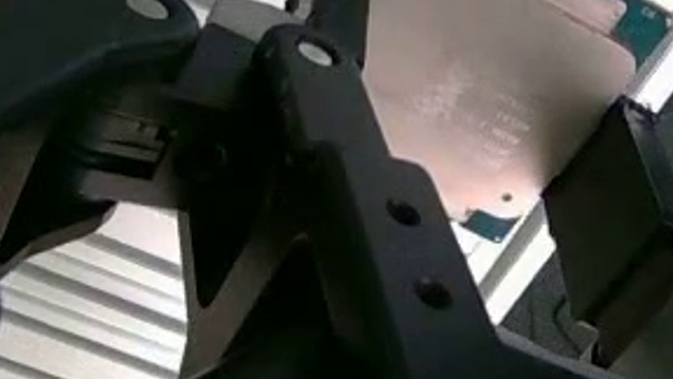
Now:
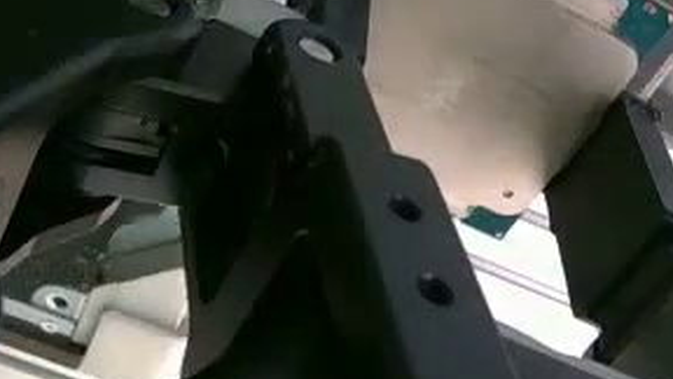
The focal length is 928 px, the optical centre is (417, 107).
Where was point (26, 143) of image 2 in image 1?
on the gripper
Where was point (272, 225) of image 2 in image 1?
on the gripper
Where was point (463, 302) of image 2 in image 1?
on the gripper
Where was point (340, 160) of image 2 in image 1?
on the gripper
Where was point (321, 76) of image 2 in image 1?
on the gripper
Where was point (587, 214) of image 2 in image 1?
on the gripper
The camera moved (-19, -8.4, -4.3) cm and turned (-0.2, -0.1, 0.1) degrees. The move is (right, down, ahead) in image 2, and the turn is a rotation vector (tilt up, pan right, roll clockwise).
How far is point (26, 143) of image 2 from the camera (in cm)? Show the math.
Same point in image 1: it moves with the camera, so can't triangulate
Depth by eye ≈ 8.6 cm
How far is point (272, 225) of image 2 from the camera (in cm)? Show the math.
Same point in image 1: it moves with the camera, so can't triangulate
Depth by eye ≈ 9.5 cm
